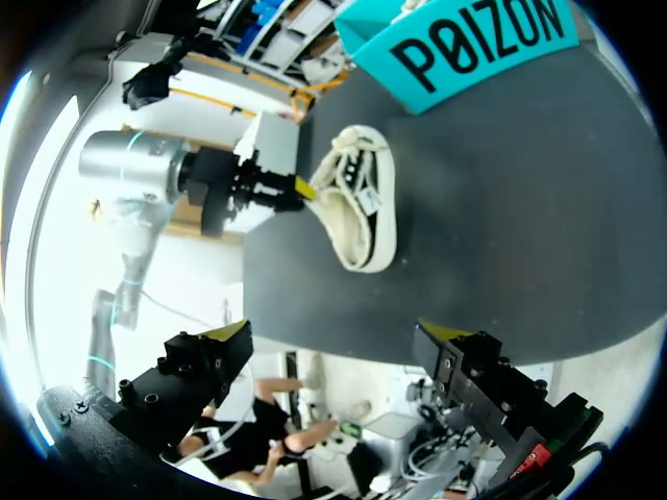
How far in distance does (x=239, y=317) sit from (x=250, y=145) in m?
1.032

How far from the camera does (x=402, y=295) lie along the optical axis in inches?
11.46

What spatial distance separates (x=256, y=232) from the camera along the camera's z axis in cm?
75.8

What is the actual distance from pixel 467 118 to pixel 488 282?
228mm

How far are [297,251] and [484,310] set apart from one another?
0.416m

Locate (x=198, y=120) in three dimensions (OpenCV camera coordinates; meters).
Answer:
(-1.264, -1.182, 1.524)

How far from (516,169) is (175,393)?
33.0cm

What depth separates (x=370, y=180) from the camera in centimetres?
30.7

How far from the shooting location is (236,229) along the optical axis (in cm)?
79.3

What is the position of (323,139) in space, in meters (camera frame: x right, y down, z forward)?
(-0.028, -0.276, 0.519)

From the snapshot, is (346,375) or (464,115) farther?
(346,375)

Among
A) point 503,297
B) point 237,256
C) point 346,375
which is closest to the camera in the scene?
point 503,297

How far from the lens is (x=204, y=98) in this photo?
1.108 metres

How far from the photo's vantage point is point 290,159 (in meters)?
0.602

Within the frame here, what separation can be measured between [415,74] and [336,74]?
230.0 centimetres

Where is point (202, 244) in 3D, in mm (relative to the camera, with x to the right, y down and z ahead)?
(-970, -22, 1430)

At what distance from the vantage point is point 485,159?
21.7 centimetres

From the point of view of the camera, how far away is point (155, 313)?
1096 millimetres

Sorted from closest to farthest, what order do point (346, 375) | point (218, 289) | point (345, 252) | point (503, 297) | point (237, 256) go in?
1. point (503, 297)
2. point (345, 252)
3. point (346, 375)
4. point (218, 289)
5. point (237, 256)

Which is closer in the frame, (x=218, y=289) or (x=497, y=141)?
(x=497, y=141)

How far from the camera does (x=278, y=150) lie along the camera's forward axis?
58.1 cm

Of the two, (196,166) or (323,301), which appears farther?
(323,301)
